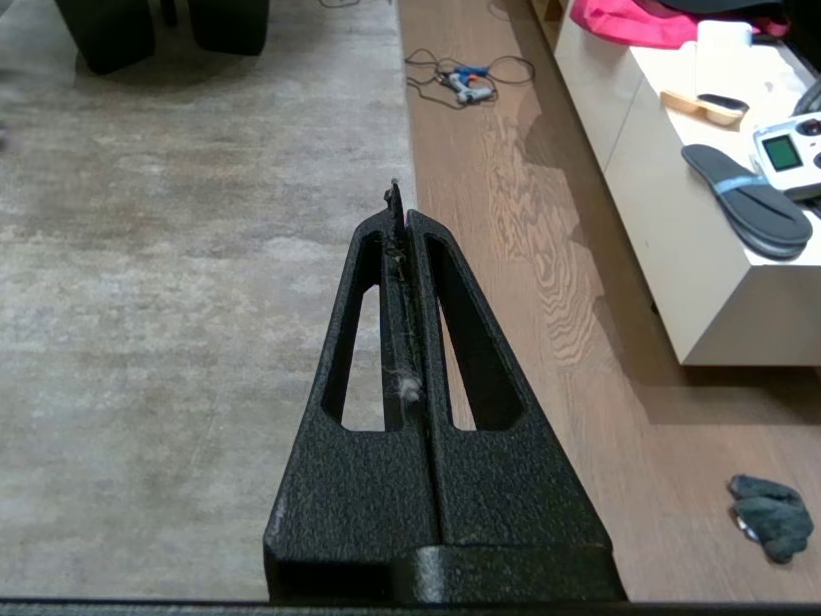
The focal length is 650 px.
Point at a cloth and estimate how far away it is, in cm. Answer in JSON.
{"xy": [773, 516], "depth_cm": 110.1}
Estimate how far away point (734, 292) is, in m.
1.077
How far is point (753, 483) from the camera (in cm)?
115.8
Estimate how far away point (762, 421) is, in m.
1.288
